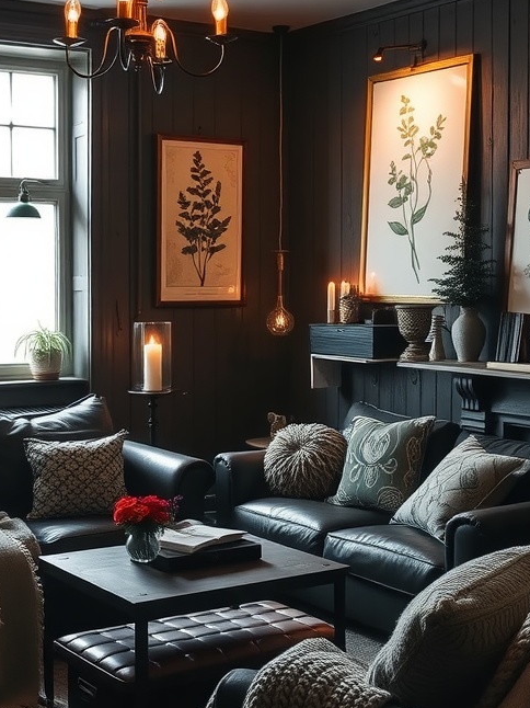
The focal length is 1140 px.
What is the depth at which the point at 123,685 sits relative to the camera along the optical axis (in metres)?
3.32

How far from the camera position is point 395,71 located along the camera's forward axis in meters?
5.55

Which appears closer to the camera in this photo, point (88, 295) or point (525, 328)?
point (525, 328)

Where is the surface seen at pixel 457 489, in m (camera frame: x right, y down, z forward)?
(0.74, 0.52, 4.36)

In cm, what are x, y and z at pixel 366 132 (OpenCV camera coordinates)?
(51, -112, 575)

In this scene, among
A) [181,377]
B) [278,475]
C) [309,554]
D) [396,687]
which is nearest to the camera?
[396,687]

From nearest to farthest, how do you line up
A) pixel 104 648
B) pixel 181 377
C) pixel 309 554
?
pixel 104 648, pixel 309 554, pixel 181 377

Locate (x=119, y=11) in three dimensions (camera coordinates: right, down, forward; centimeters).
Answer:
(-45, -106, 353)

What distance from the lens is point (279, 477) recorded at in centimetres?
516

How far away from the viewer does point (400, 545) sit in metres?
4.28

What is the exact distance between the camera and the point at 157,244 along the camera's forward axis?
595 centimetres

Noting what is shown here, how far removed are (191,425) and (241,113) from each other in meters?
1.72

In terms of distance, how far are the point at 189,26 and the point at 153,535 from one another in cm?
321

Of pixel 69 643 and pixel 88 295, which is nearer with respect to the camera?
pixel 69 643

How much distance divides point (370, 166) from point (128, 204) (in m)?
1.26

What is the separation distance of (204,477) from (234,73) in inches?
95.2

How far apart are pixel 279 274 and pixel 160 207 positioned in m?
0.79

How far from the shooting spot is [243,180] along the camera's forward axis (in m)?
6.22

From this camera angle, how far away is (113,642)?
3559mm

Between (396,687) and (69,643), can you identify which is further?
(69,643)

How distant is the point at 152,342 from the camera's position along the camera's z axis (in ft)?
17.5

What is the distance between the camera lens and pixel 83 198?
5.87 m

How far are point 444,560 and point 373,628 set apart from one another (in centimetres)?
49
